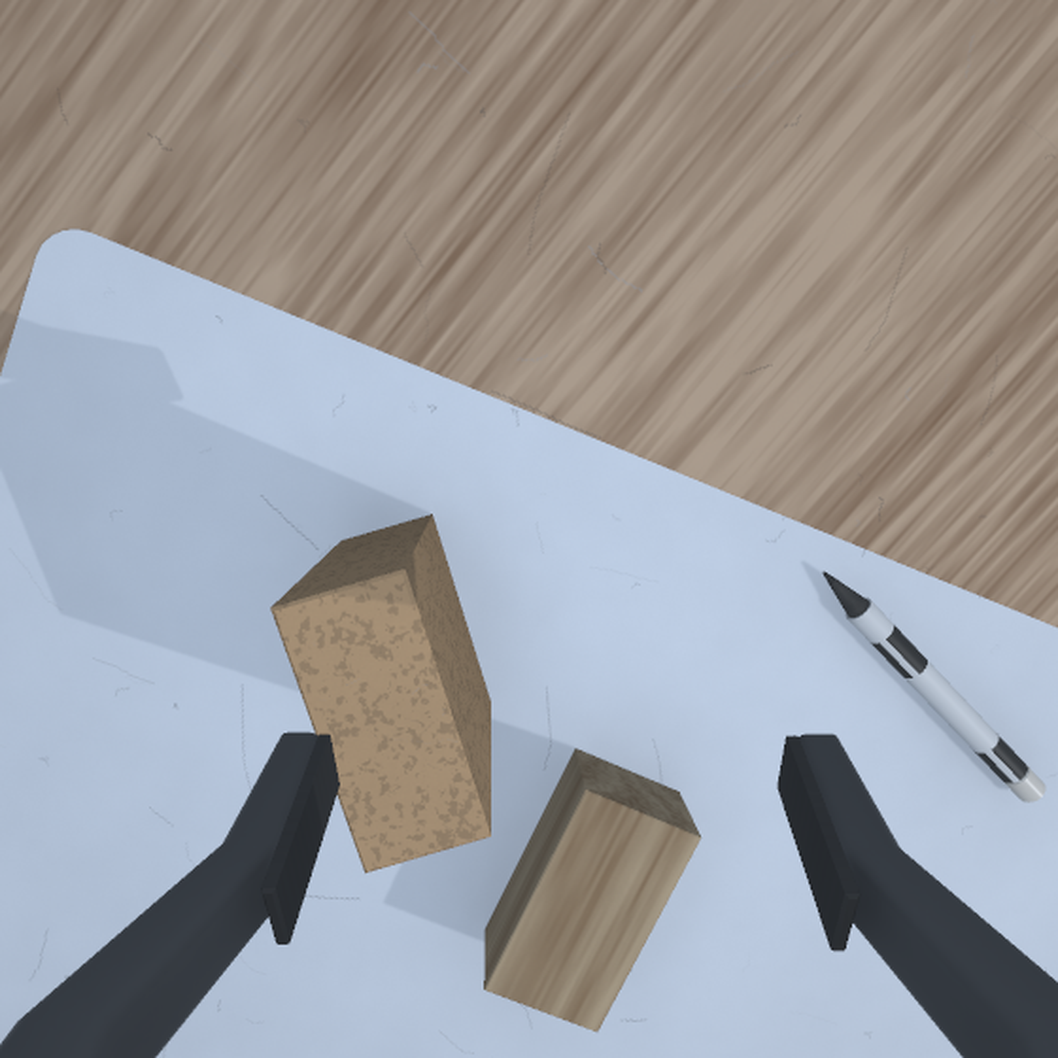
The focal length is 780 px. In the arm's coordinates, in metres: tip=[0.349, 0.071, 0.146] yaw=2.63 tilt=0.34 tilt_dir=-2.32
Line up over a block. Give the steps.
Block: pixel (588, 890)
Going straight down, the gripper lands at: (525, 593)
Error right in the picture ≈ 0.017 m
Error up in the picture ≈ -0.088 m
Picture right, in the arm's axes = (cos(yaw), sin(yaw)) = (cos(2.63), sin(2.63)) = (-0.872, 0.490)
Picture up, in the arm's axes = (-sin(yaw), cos(yaw)) = (-0.490, -0.872)
Move = error right × picture right + error up × picture up = 0.017 × (-0.872, 0.490) + (-0.088) × (-0.490, -0.872) = (0.028, 0.085) m
New position = tip + move = (0.349, 0.071) + (0.028, 0.085) = (0.377, 0.156) m
Distance to move = √(0.028² + 0.085²) = 0.089 m
Lined up before moving (within 0.02 m)? 0.089 ≥ 0.02, so no
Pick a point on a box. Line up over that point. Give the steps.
Box: pixel (393, 692)
Going straight down, the gripper lands at: (525, 593)
Error right in the picture ≈ -0.033 m
Error up in the picture ≈ 0.000 m
Picture right, in the arm's axes = (cos(yaw), sin(yaw)) = (cos(2.63), sin(2.63)) = (-0.872, 0.490)
Picture up, in the arm's axes = (-sin(yaw), cos(yaw)) = (-0.490, -0.872)
Move = error right × picture right + error up × picture up = -0.033 × (-0.872, 0.490) + 0.000 × (-0.490, -0.872) = (0.029, -0.016) m
New position = tip + move = (0.349, 0.071) + (0.029, -0.016) = (0.378, 0.055) m
Distance to move = √(0.029² + (-0.016)²) = 0.033 m
Lined up before moving (within 0.02 m)? 0.033 ≥ 0.02, so no
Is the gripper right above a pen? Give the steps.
Pen: pixel (938, 692)
Going straight down, the gripper lands at: (525, 593)
Error right in the picture ≈ 0.136 m
Error up in the picture ≈ -0.034 m
Picture right, in the arm's axes = (cos(yaw), sin(yaw)) = (cos(2.63), sin(2.63)) = (-0.872, 0.490)
Picture up, in the arm's axes = (-sin(yaw), cos(yaw)) = (-0.490, -0.872)
Move = error right × picture right + error up × picture up = 0.136 × (-0.872, 0.490) + (-0.034) × (-0.490, -0.872) = (-0.102, 0.096) m
New position = tip + move = (0.349, 0.071) + (-0.102, 0.096) = (0.247, 0.167) m
Distance to move = √((-0.102)² + 0.096²) = 0.140 m
Lined up (within 0.02 m)? 0.140 ≥ 0.02, so no
